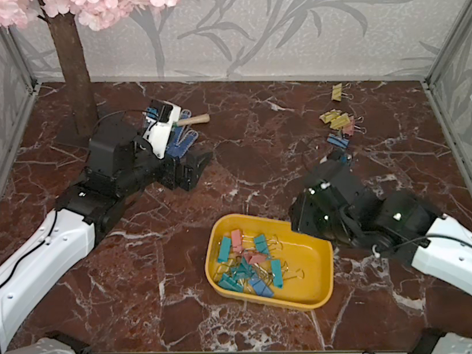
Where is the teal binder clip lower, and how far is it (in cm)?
(226, 246), 89.1 cm
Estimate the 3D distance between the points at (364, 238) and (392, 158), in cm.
58.5
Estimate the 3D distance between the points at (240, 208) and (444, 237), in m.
0.54
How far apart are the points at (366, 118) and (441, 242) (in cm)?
68.8
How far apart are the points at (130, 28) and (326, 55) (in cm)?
55.9
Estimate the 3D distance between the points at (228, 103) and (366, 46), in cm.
42.2
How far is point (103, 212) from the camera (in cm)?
58.3
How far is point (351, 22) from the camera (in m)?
1.14
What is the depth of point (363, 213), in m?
0.57
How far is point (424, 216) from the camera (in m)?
0.53
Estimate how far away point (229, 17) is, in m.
1.11
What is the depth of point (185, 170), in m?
0.71
